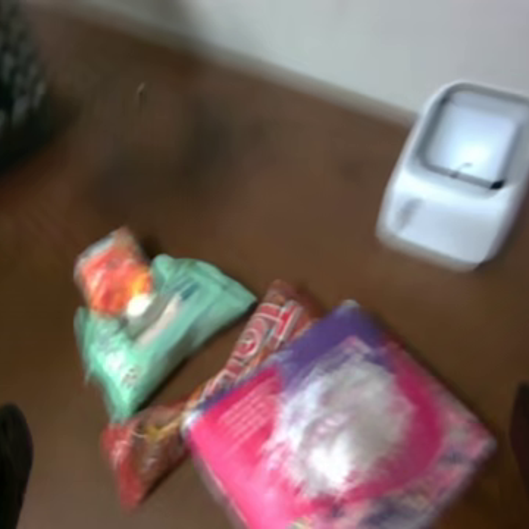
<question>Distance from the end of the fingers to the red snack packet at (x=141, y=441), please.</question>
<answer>About 8.9in.</answer>
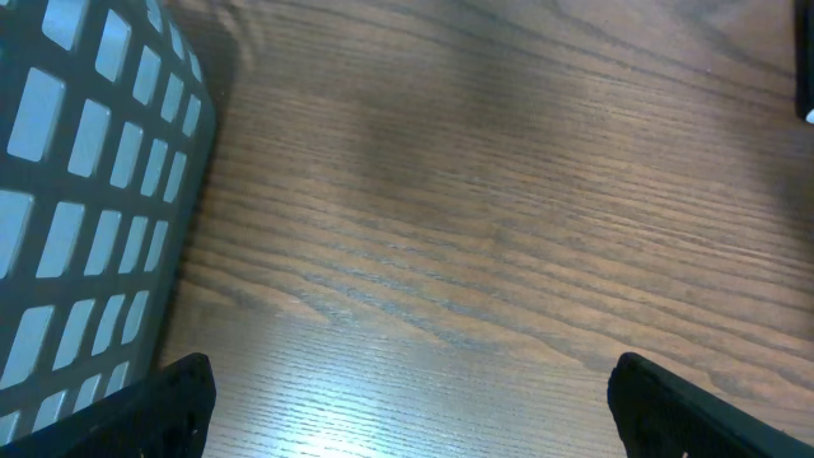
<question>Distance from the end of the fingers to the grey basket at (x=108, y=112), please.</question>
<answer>About 5.7in.</answer>
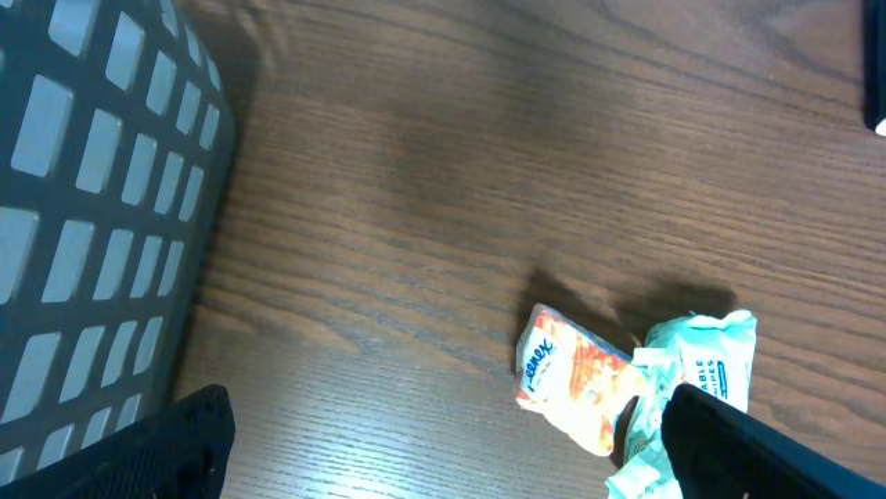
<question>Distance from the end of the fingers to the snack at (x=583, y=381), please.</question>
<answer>About 5.5in.</answer>
